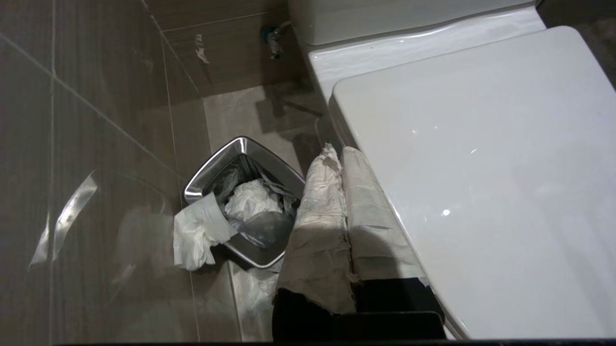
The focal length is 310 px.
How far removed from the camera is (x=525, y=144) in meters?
0.415

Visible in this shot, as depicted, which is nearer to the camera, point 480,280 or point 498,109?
point 480,280

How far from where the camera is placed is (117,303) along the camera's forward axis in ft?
1.036

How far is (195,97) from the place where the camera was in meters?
0.917

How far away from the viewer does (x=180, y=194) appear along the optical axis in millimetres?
597

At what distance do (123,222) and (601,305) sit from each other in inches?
22.35

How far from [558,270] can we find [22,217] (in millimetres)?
535

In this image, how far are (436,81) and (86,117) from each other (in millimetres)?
446

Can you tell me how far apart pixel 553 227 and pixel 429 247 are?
160 mm

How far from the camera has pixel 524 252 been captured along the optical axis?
372 mm

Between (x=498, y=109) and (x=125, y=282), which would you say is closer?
(x=125, y=282)

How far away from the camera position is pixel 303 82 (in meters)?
1.003

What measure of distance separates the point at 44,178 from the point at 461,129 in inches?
18.30

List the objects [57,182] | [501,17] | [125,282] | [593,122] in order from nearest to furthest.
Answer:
[57,182], [125,282], [593,122], [501,17]

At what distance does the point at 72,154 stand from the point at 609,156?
647mm

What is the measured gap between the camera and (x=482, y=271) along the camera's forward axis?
1.201ft

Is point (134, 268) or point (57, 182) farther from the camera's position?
point (134, 268)

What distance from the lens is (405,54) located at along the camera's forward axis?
501 millimetres

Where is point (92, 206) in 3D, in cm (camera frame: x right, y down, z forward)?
(-21.9, 2.7, 31.4)

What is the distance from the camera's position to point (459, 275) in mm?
365

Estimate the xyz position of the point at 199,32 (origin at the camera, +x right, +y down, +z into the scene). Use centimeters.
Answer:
(-26.5, -36.4, 75.9)

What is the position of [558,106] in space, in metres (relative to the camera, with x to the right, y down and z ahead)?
(0.356, -0.104, 0.433)

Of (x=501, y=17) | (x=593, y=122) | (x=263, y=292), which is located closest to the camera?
(x=593, y=122)
